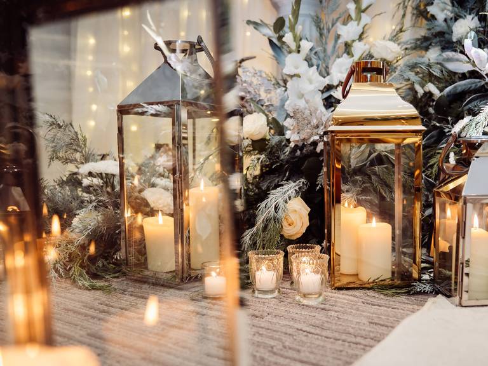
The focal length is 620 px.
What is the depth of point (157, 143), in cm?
104.2
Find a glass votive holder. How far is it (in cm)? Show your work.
Location: (310, 277)
Opposite edges: (310, 304), (311, 253)
Span in the image = sqrt((311 - 310)**2 + (304 - 253)**2) = 51 px
True span ~ 8.6 cm
Depth = focal length * true span / span in the image = 620 * 8.6 / 51 = 104.5 cm
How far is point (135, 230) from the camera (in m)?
1.09
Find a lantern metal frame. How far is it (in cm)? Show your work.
Location: (179, 115)
Opposite edges: (160, 283), (179, 40)
Span in the image = sqrt((179 - 160)**2 + (283 - 40)**2) = 244 px
True span ~ 40.7 cm
Depth = focal length * true span / span in the image = 620 * 40.7 / 244 = 103.4 cm
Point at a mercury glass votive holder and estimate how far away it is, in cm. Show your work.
Location: (265, 272)
Opposite edges: (265, 297), (267, 250)
Span in the image = sqrt((267 - 265)**2 + (297 - 250)**2) = 47 px
True span ~ 8.2 cm
Depth = focal length * true span / span in the image = 620 * 8.2 / 47 = 108.2 cm
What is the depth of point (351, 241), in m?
1.10
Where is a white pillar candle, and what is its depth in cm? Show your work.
Location: (204, 225)
Opposite edges: (198, 269), (203, 180)
Span in the image = sqrt((203 - 198)**2 + (269 - 180)**2) = 89 px
True span ~ 15.3 cm
Depth = focal length * true span / span in the image = 620 * 15.3 / 89 = 106.6 cm
